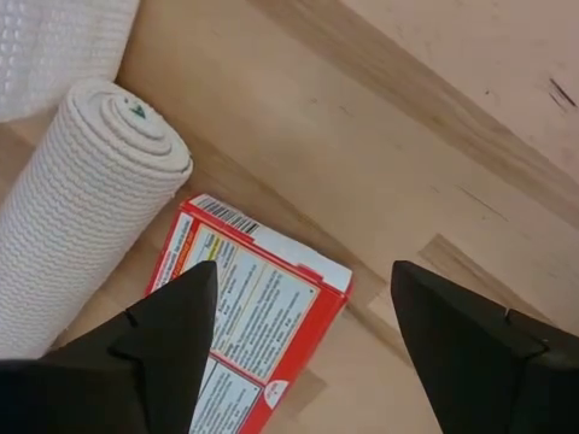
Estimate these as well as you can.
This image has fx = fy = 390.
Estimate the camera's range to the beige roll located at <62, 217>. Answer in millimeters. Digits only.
142
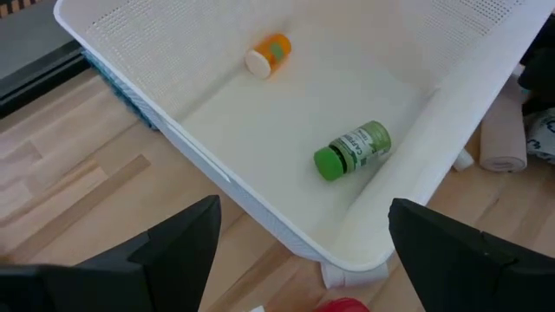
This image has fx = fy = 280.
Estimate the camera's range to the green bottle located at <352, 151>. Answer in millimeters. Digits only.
361
